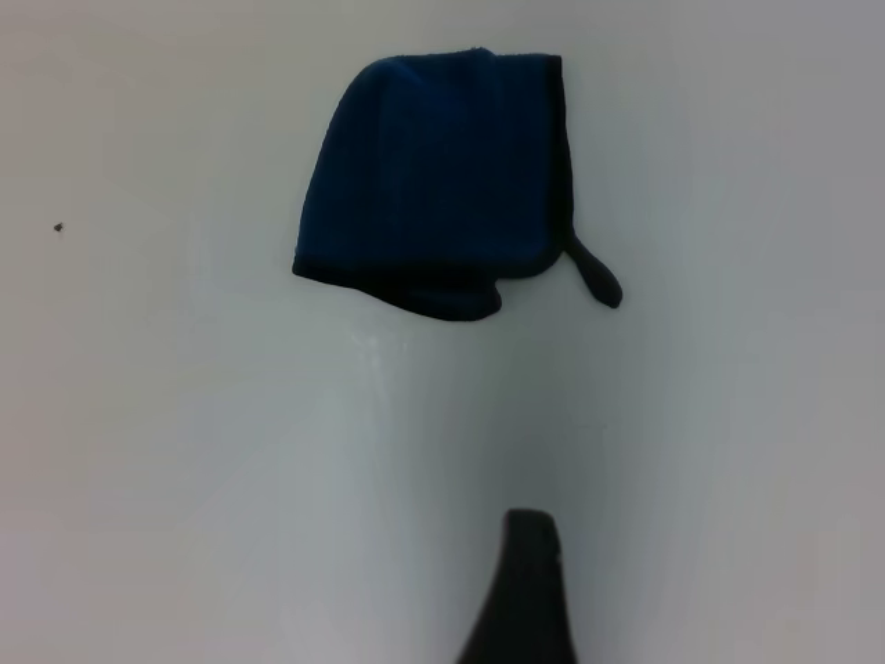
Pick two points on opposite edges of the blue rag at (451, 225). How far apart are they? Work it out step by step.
Actual span: about 13.7 cm
Edges: (435, 54), (461, 320)
Apparent span = sqrt((461 - 435)^2 + (320 - 54)^2) = 267 px
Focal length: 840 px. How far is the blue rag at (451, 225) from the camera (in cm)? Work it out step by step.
Distance from the camera = focal length * actual span / apparent span = 840 * 13.7 / 267 = 43.1 cm
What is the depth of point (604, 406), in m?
0.424
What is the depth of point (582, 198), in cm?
43.5
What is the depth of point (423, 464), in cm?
41.5
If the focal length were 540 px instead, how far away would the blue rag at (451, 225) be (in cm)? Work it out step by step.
Distance from the camera = focal length * actual span / apparent span = 540 * 13.7 / 267 = 27.7 cm
